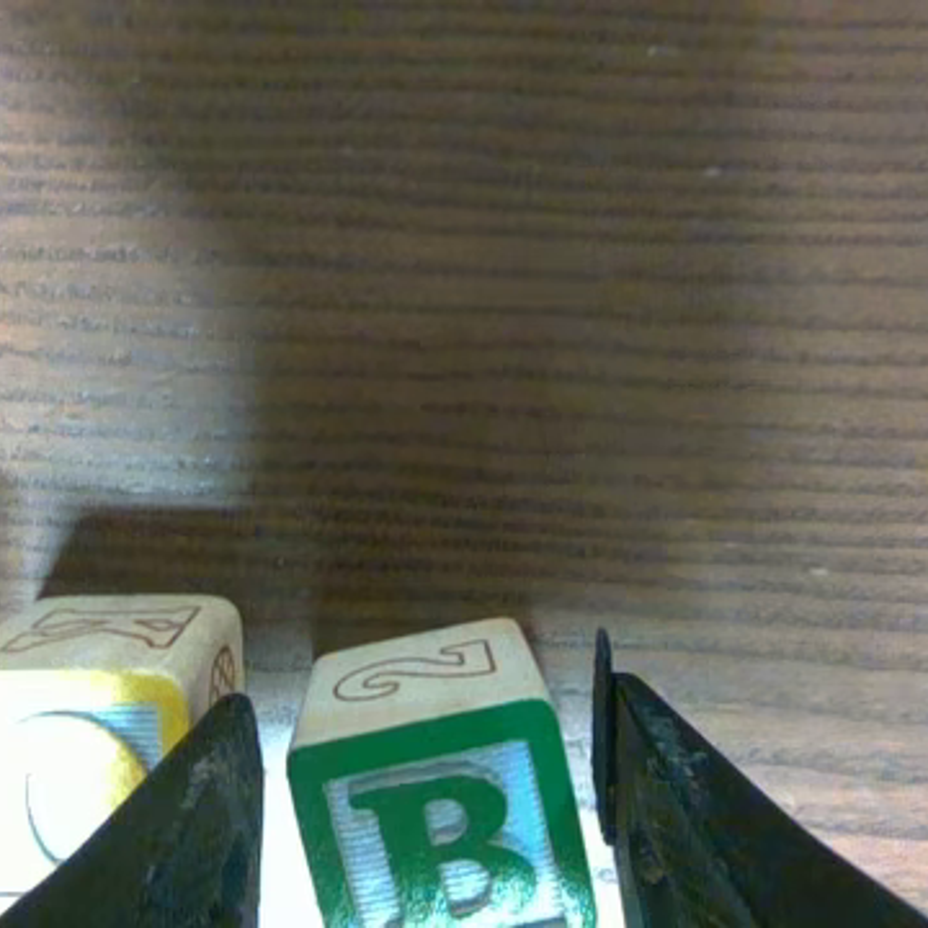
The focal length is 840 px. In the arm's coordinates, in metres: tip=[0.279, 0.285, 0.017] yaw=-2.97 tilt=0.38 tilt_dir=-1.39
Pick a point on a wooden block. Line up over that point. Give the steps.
Wooden block: pixel (55, 712)
Going straight down, the gripper lands at: (410, 767)
Offset right in the picture ≈ -0.038 m
Offset up in the picture ≈ 0.008 m
Picture right, in the arm's axes = (cos(yaw), sin(yaw)) = (cos(-2.97), sin(-2.97)) = (-0.985, -0.171)
Picture up, in the arm's axes = (-sin(yaw), cos(yaw)) = (0.171, -0.985)
Move = offset right × picture right + offset up × picture up = -0.038 × (-0.985, -0.171) + 0.008 × (0.171, -0.985) = (0.039, -0.001) m
Target = tip + move = (0.279, 0.285) + (0.039, -0.001) = (0.318, 0.284) m
Distance to move = √(0.039² + (-0.001)²) = 0.039 m
Lined up to begin with (within 0.02 m)? 0.039 ≥ 0.02, so no
